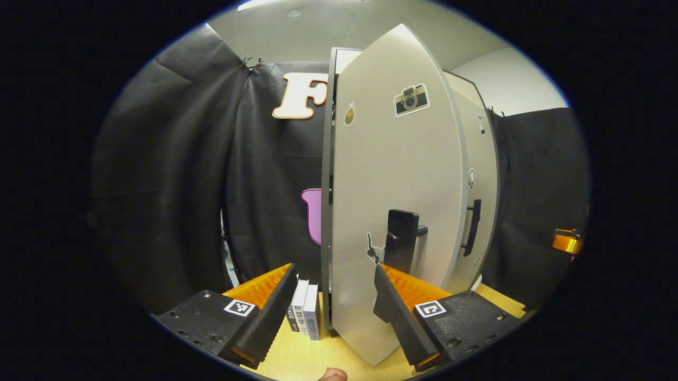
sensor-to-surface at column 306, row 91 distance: 619mm.
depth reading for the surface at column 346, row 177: 276mm.
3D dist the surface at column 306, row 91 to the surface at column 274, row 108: 170mm.
